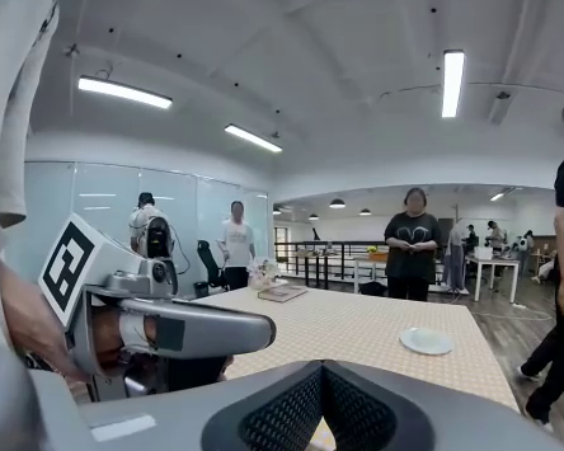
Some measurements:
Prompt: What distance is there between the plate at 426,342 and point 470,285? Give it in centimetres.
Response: around 420.2 centimetres

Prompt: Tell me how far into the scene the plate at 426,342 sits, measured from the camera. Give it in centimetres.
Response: around 37.5 centimetres

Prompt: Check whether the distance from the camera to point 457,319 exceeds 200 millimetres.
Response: yes

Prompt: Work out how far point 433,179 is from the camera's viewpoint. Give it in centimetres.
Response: around 291.6 centimetres

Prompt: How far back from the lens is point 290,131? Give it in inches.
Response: around 173.5 inches

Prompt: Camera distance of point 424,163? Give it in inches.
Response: around 119.9 inches

